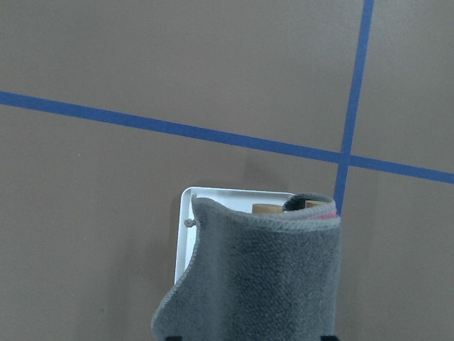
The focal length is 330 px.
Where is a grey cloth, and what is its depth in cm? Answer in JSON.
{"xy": [259, 280], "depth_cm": 15.7}
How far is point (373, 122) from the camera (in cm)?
31.4
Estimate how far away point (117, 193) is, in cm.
27.2
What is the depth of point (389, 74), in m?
0.316
